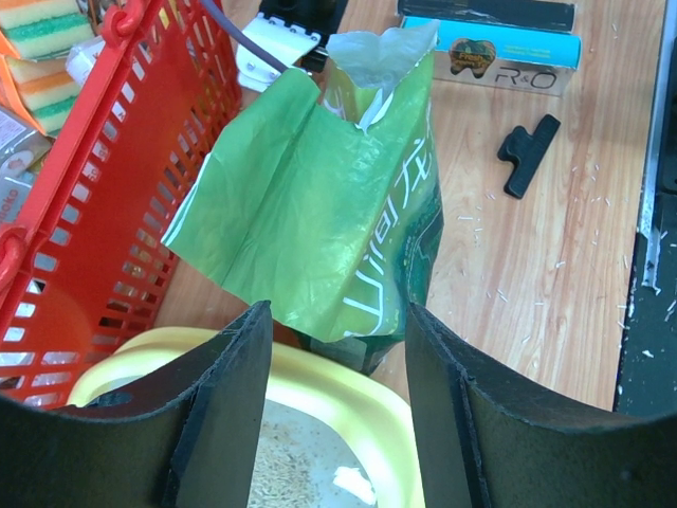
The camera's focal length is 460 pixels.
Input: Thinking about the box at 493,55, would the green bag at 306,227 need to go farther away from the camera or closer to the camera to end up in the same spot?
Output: farther
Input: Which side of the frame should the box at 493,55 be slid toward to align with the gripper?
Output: left
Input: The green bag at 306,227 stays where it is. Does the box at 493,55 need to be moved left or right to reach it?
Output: left
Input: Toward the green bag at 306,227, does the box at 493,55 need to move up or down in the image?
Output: down
